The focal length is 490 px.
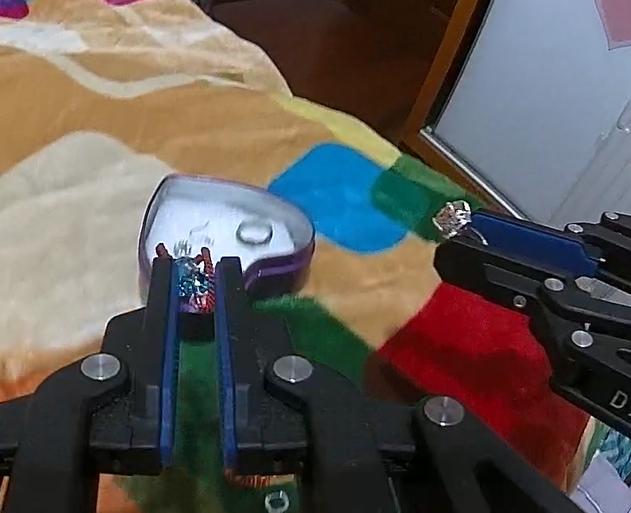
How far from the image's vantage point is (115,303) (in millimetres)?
251

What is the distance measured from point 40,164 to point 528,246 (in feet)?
0.963

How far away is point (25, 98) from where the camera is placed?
29.9 cm

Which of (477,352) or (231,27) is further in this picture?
(231,27)

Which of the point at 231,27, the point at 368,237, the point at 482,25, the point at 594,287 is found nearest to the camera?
the point at 594,287

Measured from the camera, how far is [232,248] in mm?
278

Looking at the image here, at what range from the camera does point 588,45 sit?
3.103 feet

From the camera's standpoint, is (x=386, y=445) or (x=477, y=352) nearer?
(x=386, y=445)

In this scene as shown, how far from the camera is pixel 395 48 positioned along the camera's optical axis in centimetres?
195.3

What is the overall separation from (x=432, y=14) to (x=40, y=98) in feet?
6.109

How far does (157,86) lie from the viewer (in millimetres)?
374

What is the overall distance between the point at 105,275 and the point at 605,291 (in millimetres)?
247

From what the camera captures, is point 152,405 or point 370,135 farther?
point 370,135

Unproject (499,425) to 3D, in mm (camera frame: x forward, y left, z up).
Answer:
(263, -112, -102)

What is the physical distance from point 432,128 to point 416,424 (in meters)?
1.387

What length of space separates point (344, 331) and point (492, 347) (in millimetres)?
100

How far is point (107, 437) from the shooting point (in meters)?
0.072

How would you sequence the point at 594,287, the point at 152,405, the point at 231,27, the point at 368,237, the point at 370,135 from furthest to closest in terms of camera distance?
the point at 231,27, the point at 370,135, the point at 368,237, the point at 594,287, the point at 152,405

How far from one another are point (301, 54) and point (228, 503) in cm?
171.6

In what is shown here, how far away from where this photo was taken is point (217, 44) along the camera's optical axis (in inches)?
23.90

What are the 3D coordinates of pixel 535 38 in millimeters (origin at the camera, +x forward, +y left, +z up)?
(1032, -569, 485)

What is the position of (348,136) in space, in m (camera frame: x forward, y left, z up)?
(0.409, -0.030, 0.100)

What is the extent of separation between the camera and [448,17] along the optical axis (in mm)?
1759
